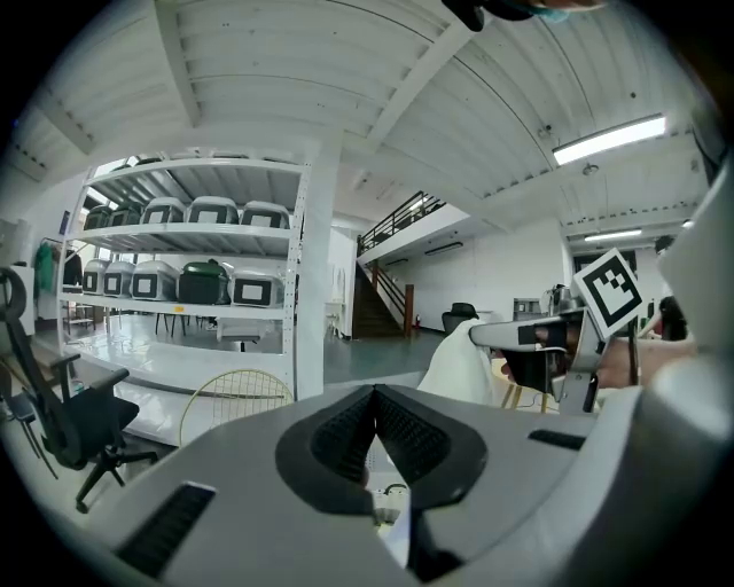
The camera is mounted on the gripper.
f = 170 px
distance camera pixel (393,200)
7.51 meters
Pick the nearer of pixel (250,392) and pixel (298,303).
pixel (250,392)
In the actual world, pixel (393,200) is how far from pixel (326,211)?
7.43 meters
